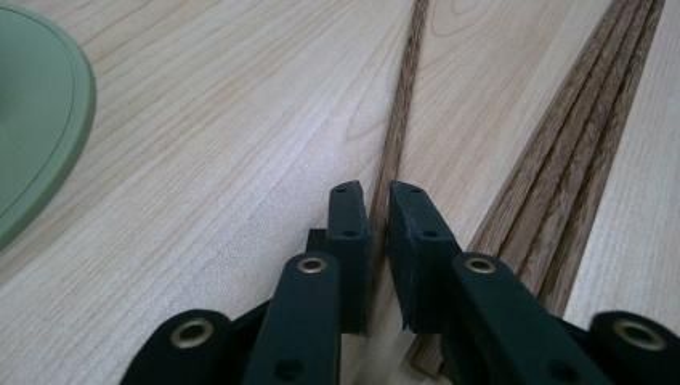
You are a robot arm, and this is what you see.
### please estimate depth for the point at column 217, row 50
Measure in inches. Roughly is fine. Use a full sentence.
Along the camera's viewing axis, the point at column 217, row 50 is 6 in out.

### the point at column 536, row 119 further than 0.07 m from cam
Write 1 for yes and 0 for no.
1

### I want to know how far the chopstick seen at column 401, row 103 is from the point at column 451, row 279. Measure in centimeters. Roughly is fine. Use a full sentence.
A string stretched from the chopstick seen at column 401, row 103 to the point at column 451, row 279 would measure 9 cm.

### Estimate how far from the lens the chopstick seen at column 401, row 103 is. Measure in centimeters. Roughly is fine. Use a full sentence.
The chopstick seen at column 401, row 103 appears at a camera distance of 14 cm.

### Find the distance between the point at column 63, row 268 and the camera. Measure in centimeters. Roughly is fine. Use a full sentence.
The distance from the camera to the point at column 63, row 268 is 10 cm.

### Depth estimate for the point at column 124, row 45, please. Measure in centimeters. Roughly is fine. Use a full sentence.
In this image, the depth of the point at column 124, row 45 is roughly 15 cm.

